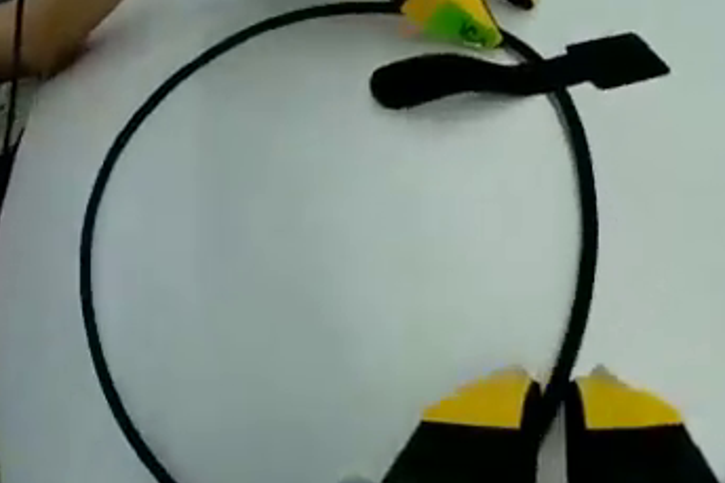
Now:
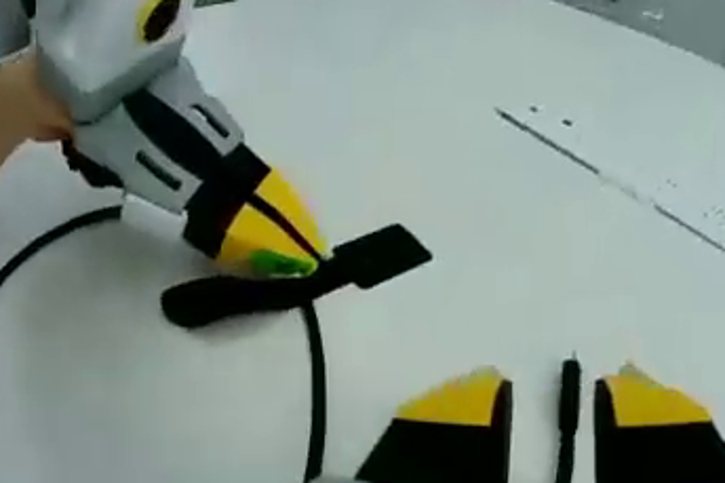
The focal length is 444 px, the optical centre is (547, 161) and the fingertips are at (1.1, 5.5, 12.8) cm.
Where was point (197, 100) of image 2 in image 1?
out of view
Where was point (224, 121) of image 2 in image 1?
out of view
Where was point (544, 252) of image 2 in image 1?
out of view
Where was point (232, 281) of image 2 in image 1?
[455, 59]
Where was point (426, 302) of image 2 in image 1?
[671, 112]
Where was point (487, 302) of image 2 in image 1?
out of view
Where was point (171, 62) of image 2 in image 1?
out of view
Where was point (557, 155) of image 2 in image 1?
out of view
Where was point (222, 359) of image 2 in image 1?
[438, 143]
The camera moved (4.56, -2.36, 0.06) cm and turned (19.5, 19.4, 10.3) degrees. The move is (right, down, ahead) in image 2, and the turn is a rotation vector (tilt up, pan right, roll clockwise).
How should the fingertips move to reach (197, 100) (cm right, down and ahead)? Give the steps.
Match in image 1: out of view, so can't triangulate
Depth by eye ≈ 16.7 cm
Right of the camera ≈ -17.3 cm
Down from the camera ≈ -3.0 cm
From the fingertips = (right, down, depth) - fingertips = (-17.3, -3.0, 16.7) - (1.1, 5.5, 12.8) = (-18.4, -8.5, 3.9) cm
Between the fingers? no
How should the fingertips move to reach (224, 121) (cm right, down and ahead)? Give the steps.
Match in image 1: out of view, so can't triangulate
Depth by eye ≈ 17.7 cm
Right of the camera ≈ -16.0 cm
Down from the camera ≈ -2.0 cm
From the fingertips = (right, down, depth) - fingertips = (-16.0, -2.0, 17.7) - (1.1, 5.5, 12.8) = (-17.1, -7.5, 4.9) cm
Between the fingers? no
